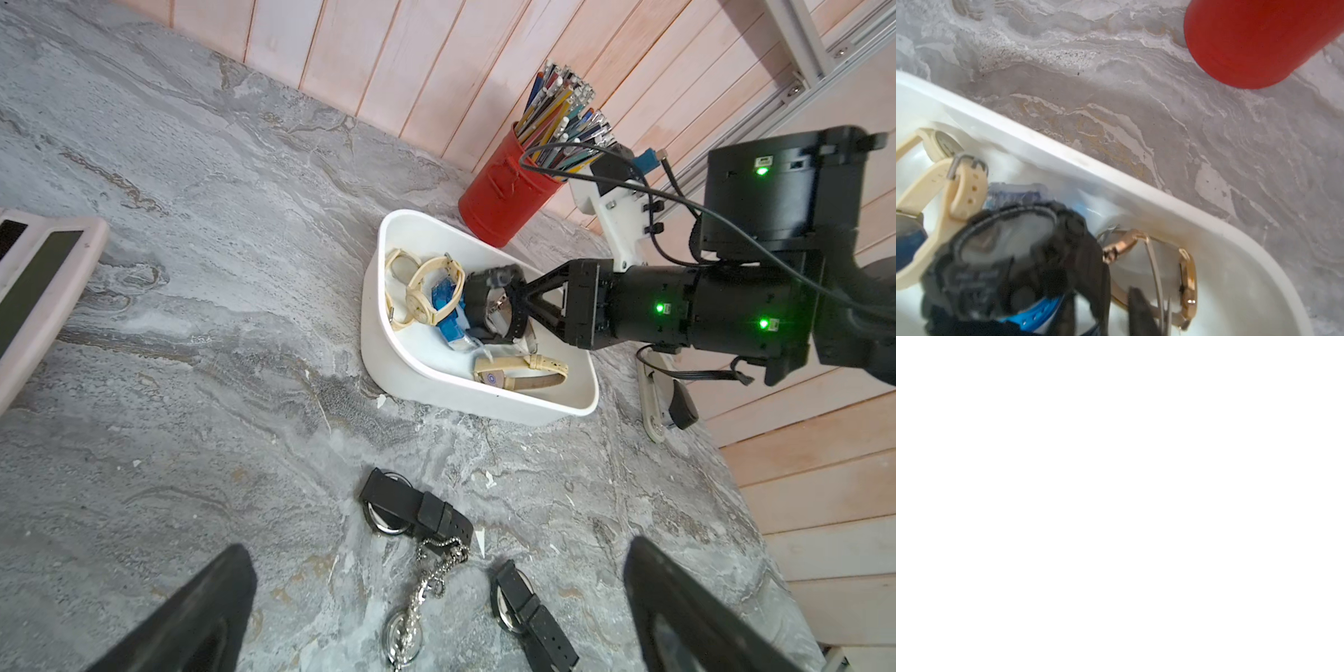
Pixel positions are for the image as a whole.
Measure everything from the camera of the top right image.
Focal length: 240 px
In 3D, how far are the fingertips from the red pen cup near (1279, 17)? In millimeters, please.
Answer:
About 155 millimeters.
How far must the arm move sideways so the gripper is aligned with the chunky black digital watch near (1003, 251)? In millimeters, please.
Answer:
Left 38 millimeters.
